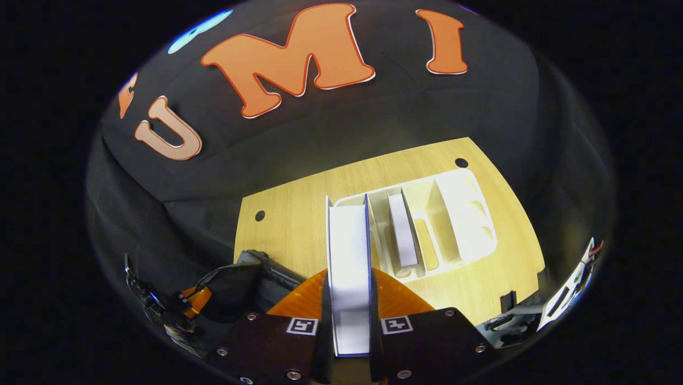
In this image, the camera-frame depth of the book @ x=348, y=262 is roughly 12.6 centimetres.
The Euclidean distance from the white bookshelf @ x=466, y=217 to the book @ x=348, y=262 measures 33.2 centimetres.
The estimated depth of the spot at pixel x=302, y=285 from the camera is 11.5 centimetres.
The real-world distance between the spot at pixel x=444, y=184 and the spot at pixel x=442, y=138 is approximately 39.5 centimetres.
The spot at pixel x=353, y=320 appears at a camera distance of 10.5 centimetres.
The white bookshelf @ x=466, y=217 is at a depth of 32.0 centimetres.
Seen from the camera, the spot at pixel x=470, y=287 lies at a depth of 32.9 centimetres.
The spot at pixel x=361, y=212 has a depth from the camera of 14.1 centimetres.
